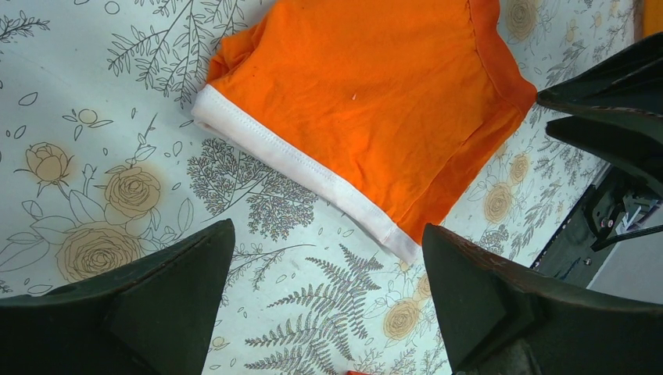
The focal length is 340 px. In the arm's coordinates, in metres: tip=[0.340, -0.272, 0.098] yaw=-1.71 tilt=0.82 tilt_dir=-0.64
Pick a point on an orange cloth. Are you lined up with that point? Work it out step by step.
Orange cloth: at (383, 87)
Spot straight below the gripper: (271, 199)
Offset right in the picture ≈ 0.077 m
Offset up in the picture ≈ 0.073 m
Picture right, in the arm's axes = (cos(yaw), sin(yaw)) = (cos(-1.71), sin(-1.71)) = (-0.139, -0.990)
Picture up, in the arm's axes = (-sin(yaw), cos(yaw)) = (0.990, -0.139)
Move = offset right × picture right + offset up × picture up = 0.077 × (-0.139, -0.990) + 0.073 × (0.990, -0.139) = (0.062, -0.086) m
Target = tip + move = (0.340, -0.272) + (0.062, -0.086) = (0.402, -0.358) m
Length of the move = √(0.062² + (-0.086)²) = 0.106 m
Lined up (within 0.02 m)? 0.106 ≥ 0.02, so no
